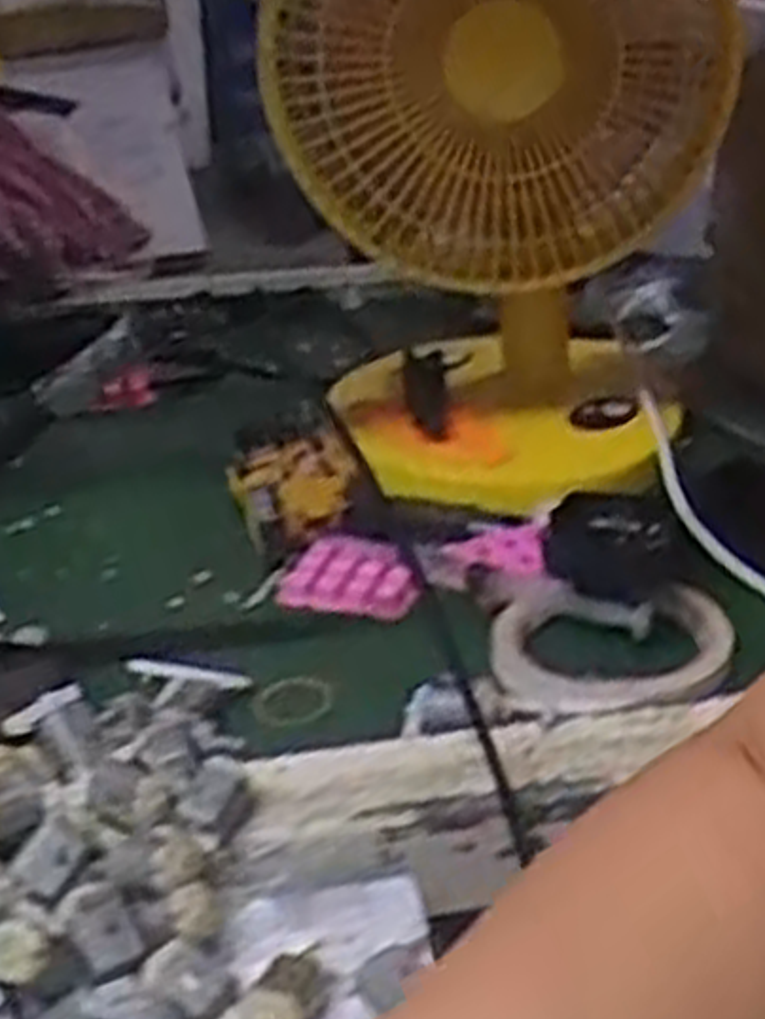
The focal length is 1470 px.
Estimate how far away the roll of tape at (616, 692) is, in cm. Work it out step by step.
Opposite edges: (489, 648), (735, 648)
Real span ~ 10.1 cm
Span in pixels = 735 - 489 = 246 px
Depth = focal length * real span / span in pixels = 1470 * 10.1 / 246 = 60.4 cm
